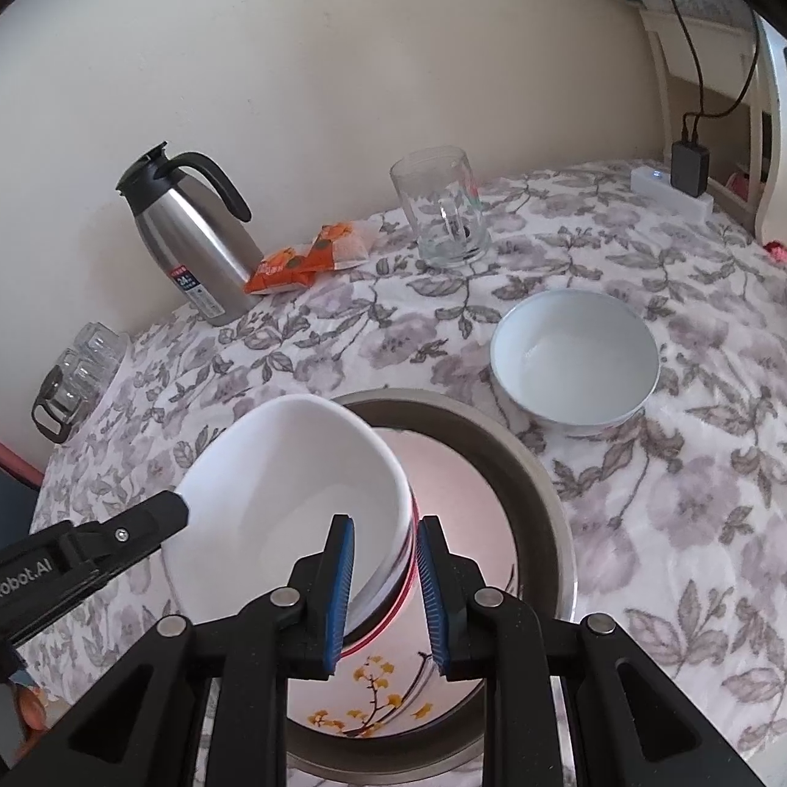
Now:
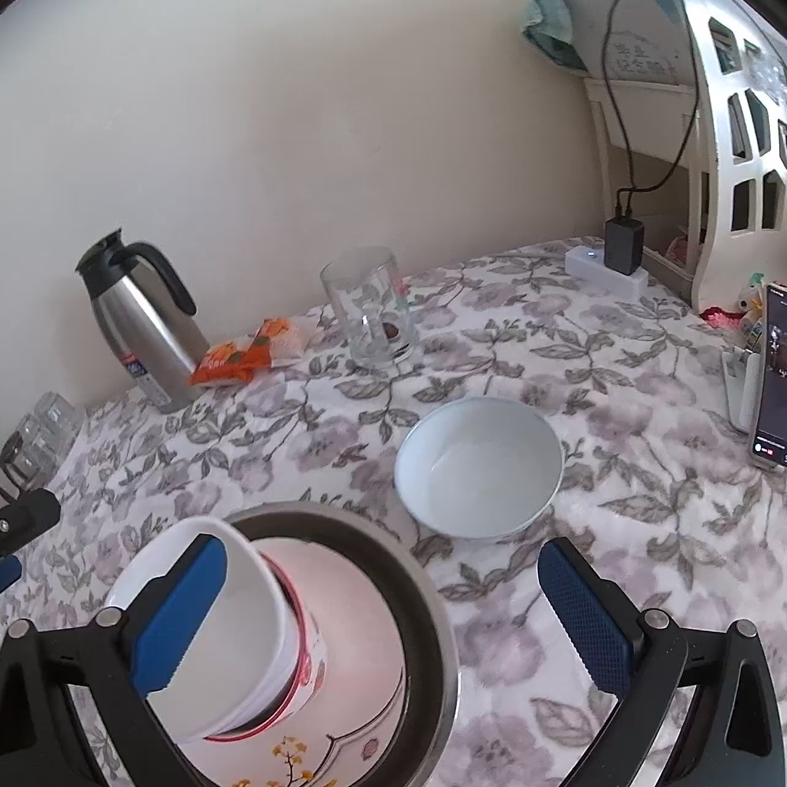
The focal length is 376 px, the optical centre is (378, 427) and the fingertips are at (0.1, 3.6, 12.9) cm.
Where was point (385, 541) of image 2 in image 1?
[491, 426]
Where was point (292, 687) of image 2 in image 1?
[403, 587]
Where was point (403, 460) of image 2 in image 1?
[497, 348]
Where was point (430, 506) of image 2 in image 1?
[528, 394]
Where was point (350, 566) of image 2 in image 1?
[453, 454]
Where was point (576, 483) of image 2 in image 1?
[663, 386]
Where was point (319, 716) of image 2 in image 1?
[413, 628]
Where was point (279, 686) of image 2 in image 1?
[390, 587]
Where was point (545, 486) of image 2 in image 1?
[642, 379]
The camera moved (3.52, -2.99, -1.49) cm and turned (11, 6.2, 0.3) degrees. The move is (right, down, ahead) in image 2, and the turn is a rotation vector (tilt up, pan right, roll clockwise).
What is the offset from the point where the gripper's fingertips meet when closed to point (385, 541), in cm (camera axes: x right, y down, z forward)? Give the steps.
Same point in image 1: (491, 426)
Lens distortion: small
Corrected for the turn = (491, 426) rotated by (-11, -6.2, -0.3) degrees = (450, 498)
Disparity in x = 450 - 385 = 65 px
Pixels from centre = 450 - 378 = 72 px
Depth = (focal length * move right - pixels from centre * move ahead) / disparity = (376 * 3.52 - 72 * (-1.49)) / 65 = (1323.52 - (-107.28)) / 65 = 1430.8 / 65 = 22.0 cm
Right of the camera: about 0.4 cm
Down from the camera: about 6.9 cm
From the fingertips = (right, down, depth) - fingertips = (0.4, 6.9, 22.0) - (0.1, 3.6, 12.9) = (0.3, 3.3, 9.1) cm
Is that point where the fingertips would close? no
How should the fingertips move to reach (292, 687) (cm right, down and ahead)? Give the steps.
Same point in image 1: (403, 587)
Lens distortion: too large to triangulate
Depth by eye: about 13.7 cm
Right of the camera: about -3.9 cm
Down from the camera: about 11.8 cm
From the fingertips = (right, down, depth) - fingertips = (-3.9, 11.8, 13.7) - (0.1, 3.6, 12.9) = (-4.0, 8.2, 0.8) cm
Is that point where the fingertips would close? no
